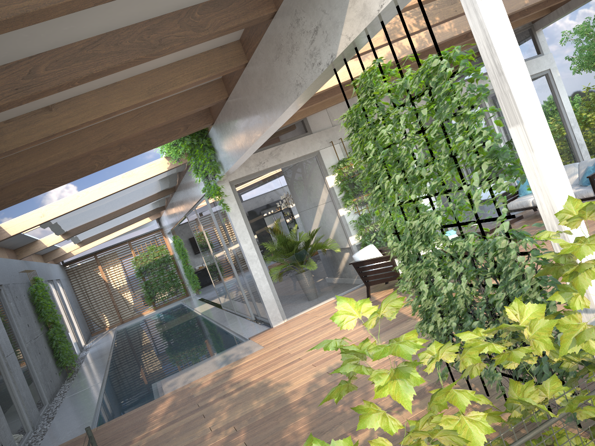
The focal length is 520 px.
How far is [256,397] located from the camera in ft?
18.8

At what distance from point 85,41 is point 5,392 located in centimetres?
623

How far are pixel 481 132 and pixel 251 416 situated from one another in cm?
373

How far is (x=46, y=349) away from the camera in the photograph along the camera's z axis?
1142cm

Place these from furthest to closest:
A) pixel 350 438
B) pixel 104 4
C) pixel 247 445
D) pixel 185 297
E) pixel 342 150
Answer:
pixel 185 297 > pixel 342 150 > pixel 247 445 > pixel 104 4 > pixel 350 438

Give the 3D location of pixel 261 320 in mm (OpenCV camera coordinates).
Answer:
(-702, 1911, 10117)

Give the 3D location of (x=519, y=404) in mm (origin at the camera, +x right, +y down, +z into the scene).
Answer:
(773, 631, 1792)

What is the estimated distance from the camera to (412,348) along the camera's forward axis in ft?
4.61

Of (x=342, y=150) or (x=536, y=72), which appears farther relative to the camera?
(x=536, y=72)

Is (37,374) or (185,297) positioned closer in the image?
(37,374)

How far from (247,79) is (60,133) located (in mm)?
1975

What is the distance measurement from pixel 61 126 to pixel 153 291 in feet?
56.6

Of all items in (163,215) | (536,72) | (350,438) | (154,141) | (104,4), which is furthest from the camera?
(163,215)

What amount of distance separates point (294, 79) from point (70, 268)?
61.1 ft

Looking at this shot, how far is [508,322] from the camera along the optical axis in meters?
3.16

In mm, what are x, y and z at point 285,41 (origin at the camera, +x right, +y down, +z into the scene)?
(-101, -1547, 4390)

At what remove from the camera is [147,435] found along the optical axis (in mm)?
5853

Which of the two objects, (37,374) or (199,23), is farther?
(37,374)

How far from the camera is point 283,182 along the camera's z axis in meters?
9.34

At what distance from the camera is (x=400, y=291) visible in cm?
401

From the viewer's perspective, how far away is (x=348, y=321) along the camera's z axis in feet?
5.23

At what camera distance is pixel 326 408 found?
15.4 feet

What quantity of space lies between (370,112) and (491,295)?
5.28 ft
